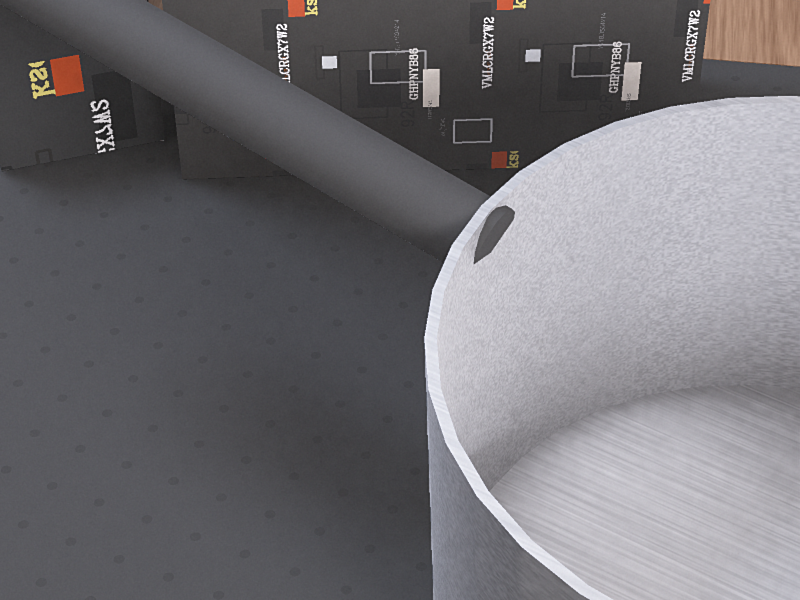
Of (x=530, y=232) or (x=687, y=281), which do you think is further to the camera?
(x=687, y=281)

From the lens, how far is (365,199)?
50.5 cm

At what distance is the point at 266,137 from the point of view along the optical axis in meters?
0.512

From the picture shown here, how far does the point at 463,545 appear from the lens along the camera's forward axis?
0.449 meters

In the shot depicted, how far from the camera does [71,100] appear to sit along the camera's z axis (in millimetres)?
675

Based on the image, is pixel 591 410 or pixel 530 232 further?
pixel 591 410

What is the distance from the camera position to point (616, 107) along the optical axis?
670mm

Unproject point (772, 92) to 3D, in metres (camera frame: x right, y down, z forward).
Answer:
(0.142, -0.079, 0.719)

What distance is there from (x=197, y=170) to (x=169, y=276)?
52mm

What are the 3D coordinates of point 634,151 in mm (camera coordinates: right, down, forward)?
(66, -42, 528)

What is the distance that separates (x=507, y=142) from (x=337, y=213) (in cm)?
6.7

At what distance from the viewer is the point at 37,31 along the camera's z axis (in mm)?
652

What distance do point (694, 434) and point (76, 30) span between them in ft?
0.737

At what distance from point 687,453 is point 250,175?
198 mm

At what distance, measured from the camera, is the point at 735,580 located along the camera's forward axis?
21.49 inches

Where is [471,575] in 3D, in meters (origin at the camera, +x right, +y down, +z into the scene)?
(0.017, 0.066, 0.450)

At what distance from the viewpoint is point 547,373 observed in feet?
1.857

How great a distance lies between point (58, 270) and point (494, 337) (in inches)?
7.43

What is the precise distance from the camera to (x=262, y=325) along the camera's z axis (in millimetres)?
629

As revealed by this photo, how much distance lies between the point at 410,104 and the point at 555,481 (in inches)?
6.30
